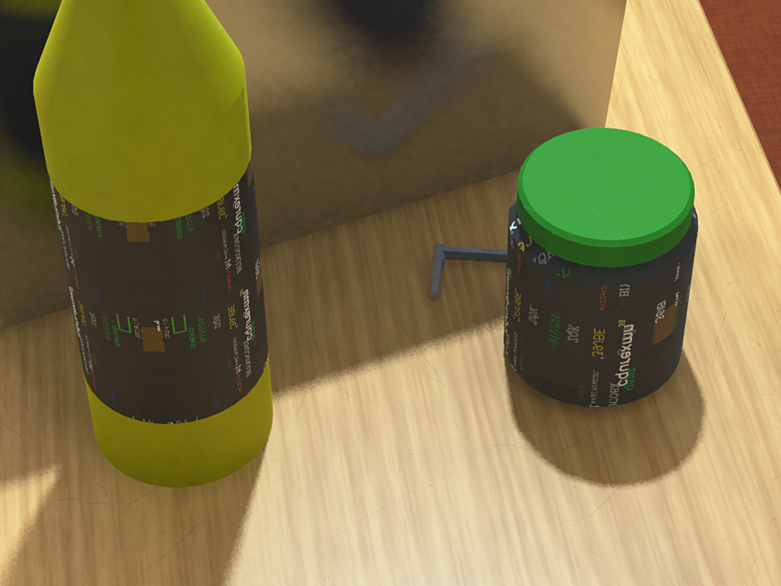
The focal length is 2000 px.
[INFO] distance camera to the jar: 78.8 centimeters
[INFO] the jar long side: 11.7 centimeters
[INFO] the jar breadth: 7.5 centimeters
